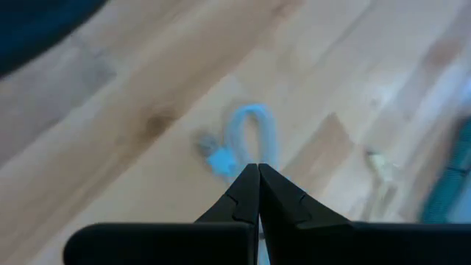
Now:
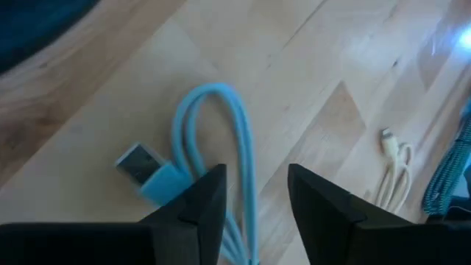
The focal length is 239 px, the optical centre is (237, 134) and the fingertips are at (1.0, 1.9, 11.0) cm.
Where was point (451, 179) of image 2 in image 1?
[442, 201]
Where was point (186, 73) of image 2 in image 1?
[239, 99]
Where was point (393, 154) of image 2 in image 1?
[379, 168]
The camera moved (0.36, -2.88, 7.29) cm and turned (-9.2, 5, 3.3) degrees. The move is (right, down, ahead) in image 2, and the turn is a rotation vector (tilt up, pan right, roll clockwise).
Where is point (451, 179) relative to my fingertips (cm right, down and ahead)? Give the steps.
In image 1: (442, 201)
Lens distortion: small
With the camera's turn undone = (442, 201) rotated by (9.2, -5, -3.3) degrees = (406, 148)
Parallax in x = 406 - 451 = -45 px
Pixels from centre = 406 - 237 = 169 px
Depth = (focal length * move right - pixels from centre * move ahead) / parallax = (239 * 0.36 - 169 * 7.29) / (-45) = (86.04 - 1232.01) / (-45) = -1145.97 / (-45) = 25.5 cm
Right of the camera ~ 23.2 cm
Down from the camera ~ 4.8 cm
Offset = (right, down, depth) - fingertips = (23.2, 4.8, 25.5) - (1.0, 1.9, 11.0) = (22.2, 2.9, 14.5) cm
Is that point where the fingertips would close? no
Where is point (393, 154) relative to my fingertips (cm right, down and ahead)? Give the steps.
In image 1: (379, 168)
Lens distortion: small
With the camera's turn undone = (379, 168) rotated by (9.2, -5, -3.3) degrees = (352, 122)
Parallax in x = 352 - 393 = -41 px
Pixels from centre = 352 - 237 = 115 px
Depth = (focal length * move right - pixels from centre * move ahead) / parallax = (239 * 0.36 - 115 * 7.29) / (-41) = (86.04 - 838.35) / (-41) = -752.31 / (-41) = 18.3 cm
Right of the camera ~ 12.1 cm
Down from the camera ~ 1.5 cm
Offset = (right, down, depth) - fingertips = (12.1, 1.5, 18.3) - (1.0, 1.9, 11.0) = (11.1, -0.4, 7.3) cm
Is that point where the fingertips would close? no
